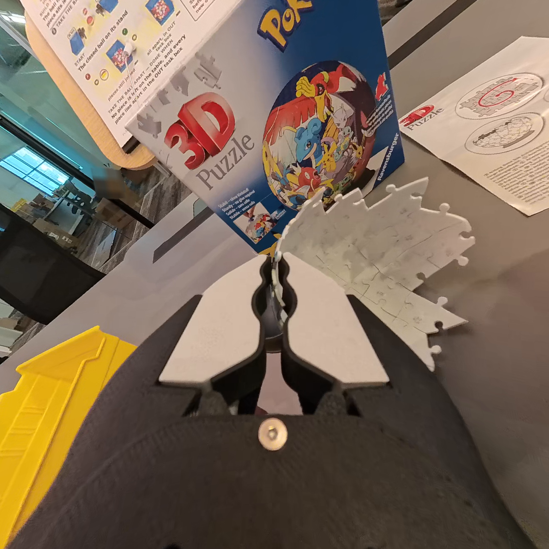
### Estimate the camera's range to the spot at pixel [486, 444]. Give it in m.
0.126

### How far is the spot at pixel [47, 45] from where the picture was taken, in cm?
26.7

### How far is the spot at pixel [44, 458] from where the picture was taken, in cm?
17.4

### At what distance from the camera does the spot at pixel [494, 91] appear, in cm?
24.1

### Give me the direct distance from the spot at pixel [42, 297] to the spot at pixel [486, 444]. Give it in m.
1.412

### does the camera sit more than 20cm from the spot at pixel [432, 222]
no

